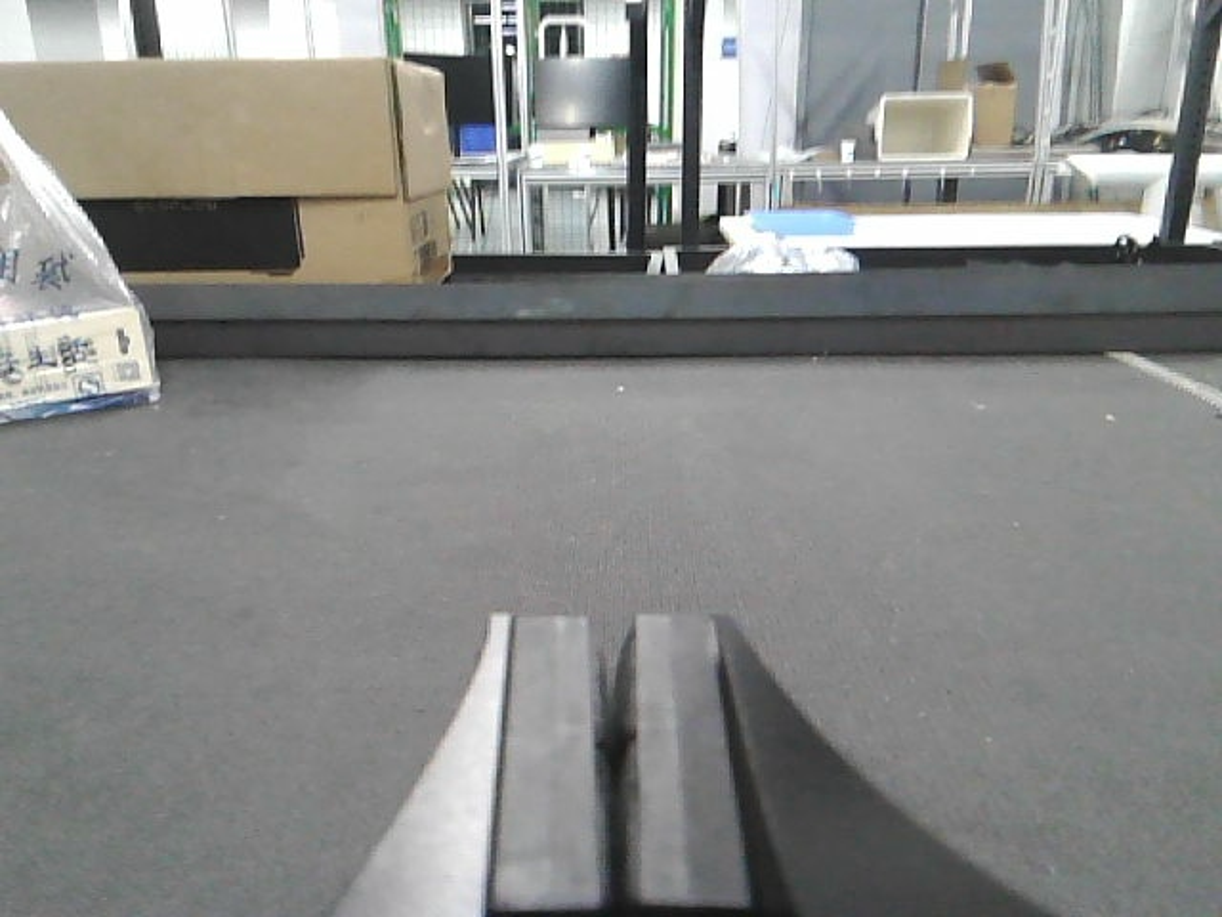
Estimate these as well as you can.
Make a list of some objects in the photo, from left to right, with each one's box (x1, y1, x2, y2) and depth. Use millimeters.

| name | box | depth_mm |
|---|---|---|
| clear plastic bag | [0, 111, 160, 424] | 762 |
| brown cardboard box | [0, 59, 451, 283] | 897 |

